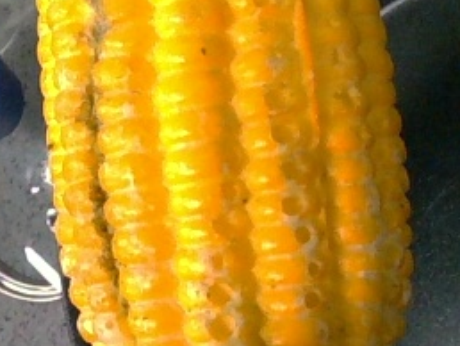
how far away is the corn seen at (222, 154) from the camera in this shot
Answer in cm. Roughly 7.9 cm
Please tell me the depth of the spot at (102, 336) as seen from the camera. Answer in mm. Roughly 85 mm
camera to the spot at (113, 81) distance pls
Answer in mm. Roughly 82 mm
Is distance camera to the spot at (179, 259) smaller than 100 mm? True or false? True
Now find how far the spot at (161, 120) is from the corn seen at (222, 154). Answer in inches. Roughly 0.3 in
